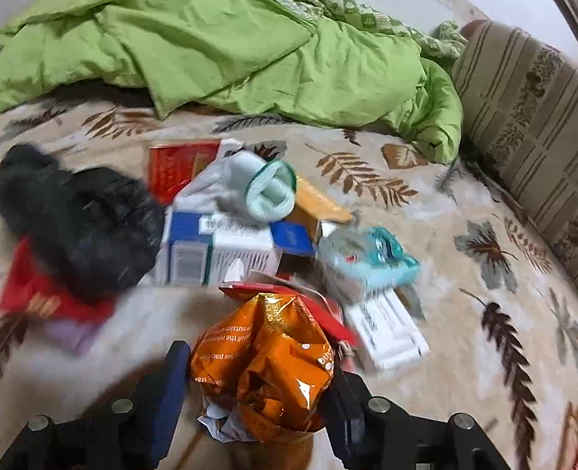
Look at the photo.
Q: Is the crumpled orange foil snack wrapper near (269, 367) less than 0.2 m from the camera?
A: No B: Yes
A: B
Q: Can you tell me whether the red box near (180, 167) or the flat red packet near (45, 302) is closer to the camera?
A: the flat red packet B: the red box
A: A
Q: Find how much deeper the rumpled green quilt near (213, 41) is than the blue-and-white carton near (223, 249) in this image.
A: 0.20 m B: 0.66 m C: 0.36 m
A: A
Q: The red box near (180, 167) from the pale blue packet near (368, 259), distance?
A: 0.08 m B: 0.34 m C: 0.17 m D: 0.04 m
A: C
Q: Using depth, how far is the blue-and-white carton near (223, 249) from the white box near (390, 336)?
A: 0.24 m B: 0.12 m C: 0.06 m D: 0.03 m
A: B
